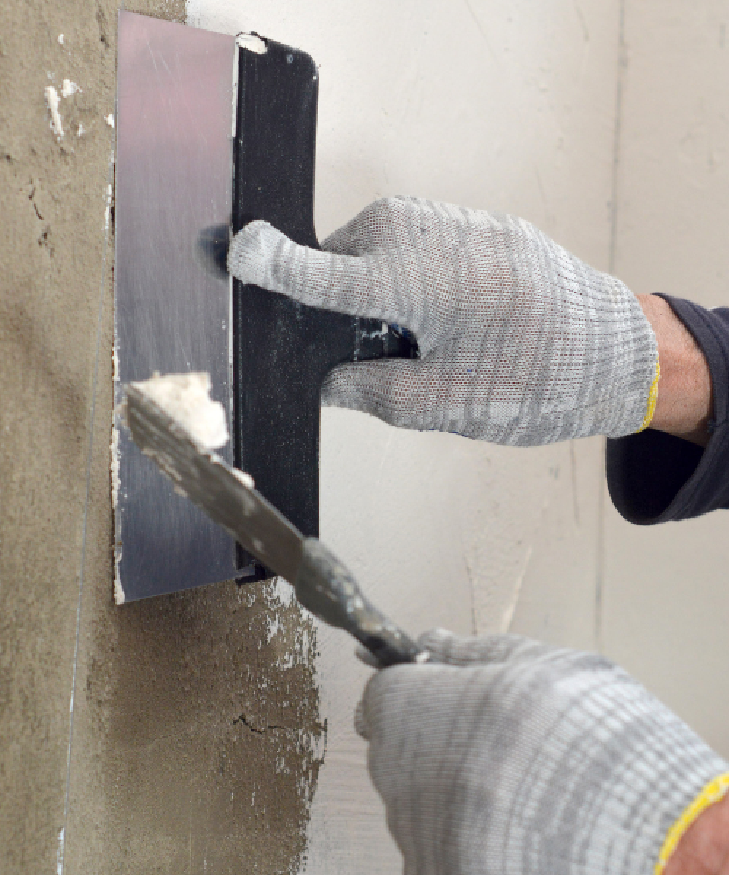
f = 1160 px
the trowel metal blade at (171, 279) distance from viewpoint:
0.494 metres
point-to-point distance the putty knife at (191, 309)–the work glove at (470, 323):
0.122 metres
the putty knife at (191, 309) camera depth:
0.500 metres
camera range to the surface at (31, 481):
0.459 metres
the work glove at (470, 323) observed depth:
0.515 metres
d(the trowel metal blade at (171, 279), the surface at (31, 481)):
0.104 metres
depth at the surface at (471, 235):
0.524 metres
